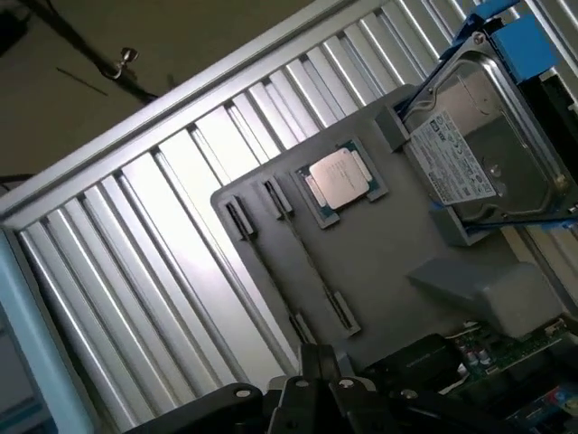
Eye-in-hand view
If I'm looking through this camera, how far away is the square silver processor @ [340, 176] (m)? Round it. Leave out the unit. 0.30
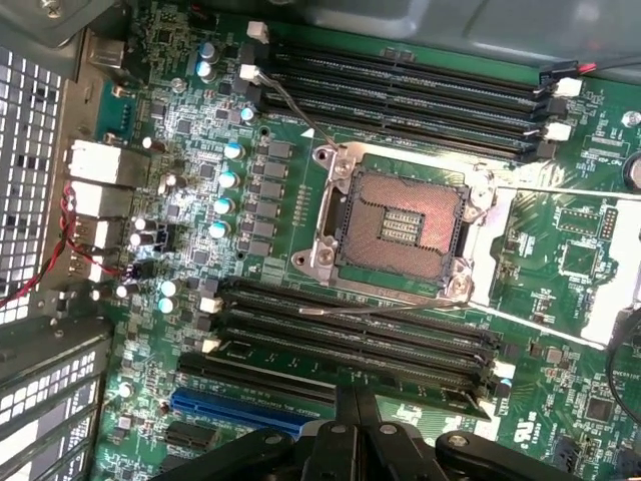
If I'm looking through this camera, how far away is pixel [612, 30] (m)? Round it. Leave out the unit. 0.16
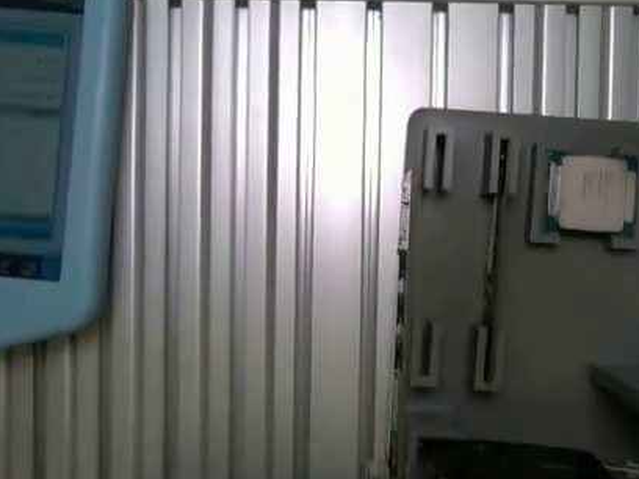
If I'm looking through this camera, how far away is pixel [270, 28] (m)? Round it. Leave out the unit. 0.37
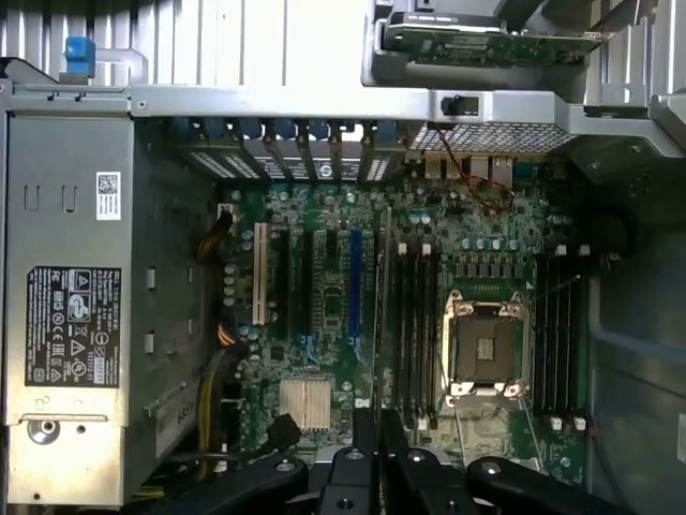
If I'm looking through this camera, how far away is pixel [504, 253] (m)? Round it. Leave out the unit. 0.37
